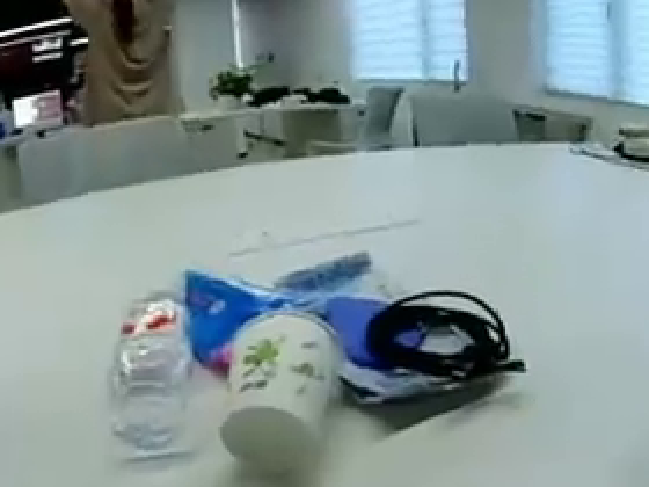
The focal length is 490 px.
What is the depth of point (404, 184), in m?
0.914
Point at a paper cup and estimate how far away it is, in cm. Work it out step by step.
Pixel: (286, 351)
Endpoints: (264, 474), (293, 312)
Size in the image = √((293 − 264)² + (474 − 312)²) = 165 px
True size ≈ 10.1 cm
Distance from the camera = focal length × true size / size in the image = 490 × 10.1 / 165 = 30.0 cm
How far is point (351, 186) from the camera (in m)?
0.913
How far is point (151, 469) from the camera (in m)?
0.282
